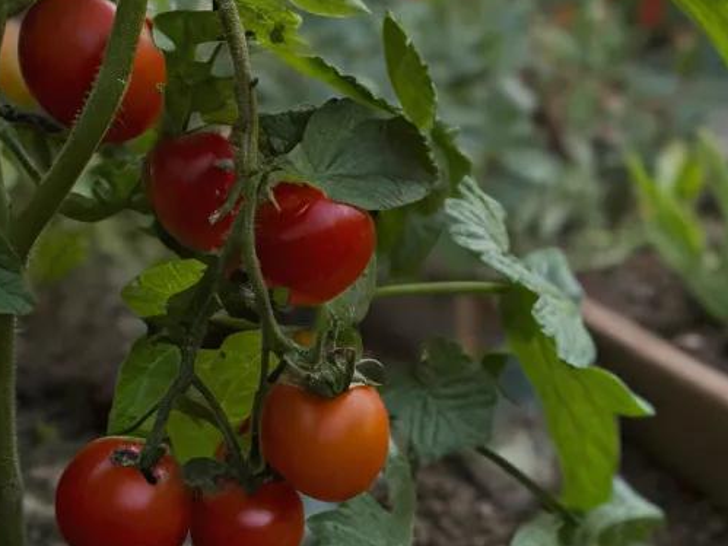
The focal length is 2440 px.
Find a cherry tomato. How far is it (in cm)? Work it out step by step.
Location: (80, 56)
Opposite edges: (26, 12), (156, 118)
Size in pixels = √((156 - 26)² + (118 - 12)²) = 168 px
Real size ≈ 3.1 cm
Distance = focal length · real size / size in pixels = 2440 · 3.1 / 168 = 45.0 cm
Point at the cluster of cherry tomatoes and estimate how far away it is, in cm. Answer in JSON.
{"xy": [202, 222], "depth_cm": 44.9}
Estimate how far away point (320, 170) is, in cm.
44.6
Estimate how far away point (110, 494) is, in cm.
44.3
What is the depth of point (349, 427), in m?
0.441
